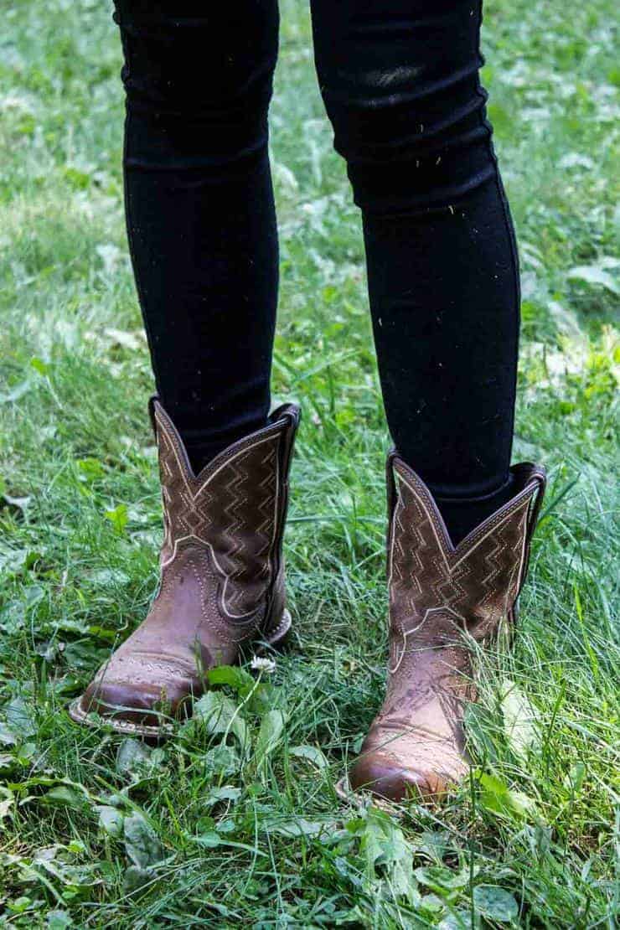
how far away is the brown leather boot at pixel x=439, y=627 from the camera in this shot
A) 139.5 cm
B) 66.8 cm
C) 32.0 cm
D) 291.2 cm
A)
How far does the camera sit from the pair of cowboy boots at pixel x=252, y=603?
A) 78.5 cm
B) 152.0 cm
B)
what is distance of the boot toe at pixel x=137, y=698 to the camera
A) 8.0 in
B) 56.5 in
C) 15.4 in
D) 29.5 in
B)
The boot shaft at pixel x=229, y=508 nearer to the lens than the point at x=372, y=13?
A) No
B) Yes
A)
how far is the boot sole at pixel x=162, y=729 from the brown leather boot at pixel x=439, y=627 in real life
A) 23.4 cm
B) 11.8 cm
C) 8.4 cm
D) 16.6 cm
A)
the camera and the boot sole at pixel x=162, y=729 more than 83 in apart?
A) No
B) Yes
A)
